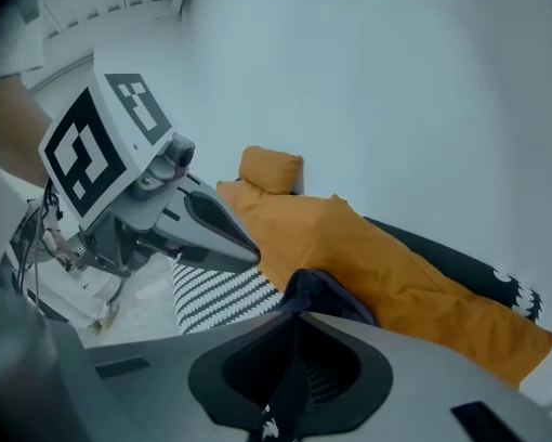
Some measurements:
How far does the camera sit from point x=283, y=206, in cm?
around 47.9 centimeters

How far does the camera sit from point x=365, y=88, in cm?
around 28.4 centimeters

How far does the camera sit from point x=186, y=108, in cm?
around 143.3 centimeters

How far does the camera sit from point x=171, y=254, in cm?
around 9.5 centimeters

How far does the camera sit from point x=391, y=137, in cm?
around 28.5 centimeters

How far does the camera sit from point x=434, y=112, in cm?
around 18.9 centimeters

